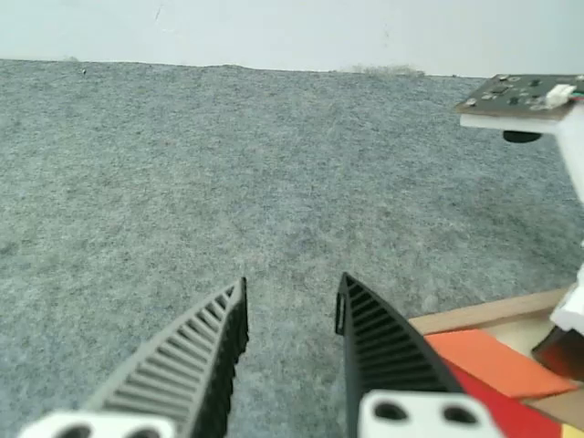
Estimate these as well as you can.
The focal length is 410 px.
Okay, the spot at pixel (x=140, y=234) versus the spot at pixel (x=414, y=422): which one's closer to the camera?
The spot at pixel (x=414, y=422).
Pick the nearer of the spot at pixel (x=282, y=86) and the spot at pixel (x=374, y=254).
The spot at pixel (x=374, y=254).
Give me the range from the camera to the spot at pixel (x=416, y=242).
About 23.1 centimeters.
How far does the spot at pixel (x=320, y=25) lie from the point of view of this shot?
About 35.7 centimeters.
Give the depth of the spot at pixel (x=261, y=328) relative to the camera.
About 19.4 centimeters.
